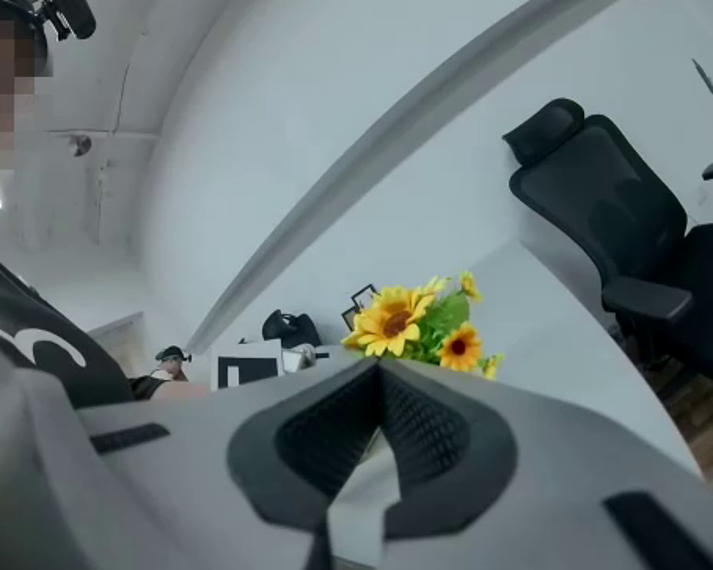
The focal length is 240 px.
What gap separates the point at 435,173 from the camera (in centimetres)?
84.5

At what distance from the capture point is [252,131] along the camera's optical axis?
101.7 cm

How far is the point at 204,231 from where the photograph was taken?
4.706ft

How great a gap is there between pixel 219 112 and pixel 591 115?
181.3 cm

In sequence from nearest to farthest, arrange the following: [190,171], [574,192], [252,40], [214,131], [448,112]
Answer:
1. [574,192]
2. [448,112]
3. [252,40]
4. [214,131]
5. [190,171]

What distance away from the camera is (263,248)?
4.151 feet

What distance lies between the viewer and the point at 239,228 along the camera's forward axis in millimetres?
1257

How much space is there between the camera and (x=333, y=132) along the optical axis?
0.835m

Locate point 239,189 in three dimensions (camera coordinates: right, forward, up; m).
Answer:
(-0.644, 1.169, 0.492)

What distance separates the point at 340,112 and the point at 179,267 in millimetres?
1759

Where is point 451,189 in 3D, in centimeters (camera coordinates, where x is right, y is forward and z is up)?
(37.5, 84.1, 37.7)

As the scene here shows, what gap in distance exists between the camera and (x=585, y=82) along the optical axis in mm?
442

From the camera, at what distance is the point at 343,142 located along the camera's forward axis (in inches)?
32.79

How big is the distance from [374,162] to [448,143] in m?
0.326

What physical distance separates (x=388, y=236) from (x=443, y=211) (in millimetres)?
267

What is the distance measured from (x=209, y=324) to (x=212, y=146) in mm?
1393

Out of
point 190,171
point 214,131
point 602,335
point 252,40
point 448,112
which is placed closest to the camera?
point 602,335

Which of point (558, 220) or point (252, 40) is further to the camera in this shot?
point (252, 40)

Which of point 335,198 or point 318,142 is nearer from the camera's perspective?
point 318,142

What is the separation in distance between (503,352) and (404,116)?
35.90 inches

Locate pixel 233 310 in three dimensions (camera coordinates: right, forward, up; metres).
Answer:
(-0.924, 1.744, -0.206)

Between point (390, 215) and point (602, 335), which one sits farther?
point (390, 215)

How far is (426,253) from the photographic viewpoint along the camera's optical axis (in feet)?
3.218
